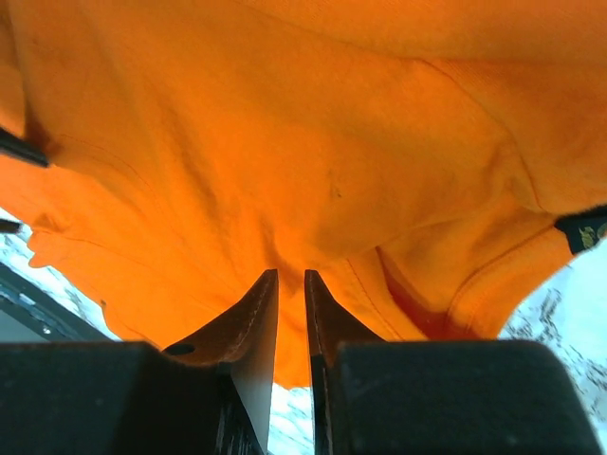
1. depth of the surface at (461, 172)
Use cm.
roughly 11.8 centimetres
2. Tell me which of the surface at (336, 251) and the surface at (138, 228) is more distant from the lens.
the surface at (138, 228)
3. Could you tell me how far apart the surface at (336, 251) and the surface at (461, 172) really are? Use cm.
roughly 6.3 centimetres
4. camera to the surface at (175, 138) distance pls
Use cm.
roughly 14.9 centimetres
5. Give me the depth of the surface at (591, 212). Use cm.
roughly 10.8 centimetres
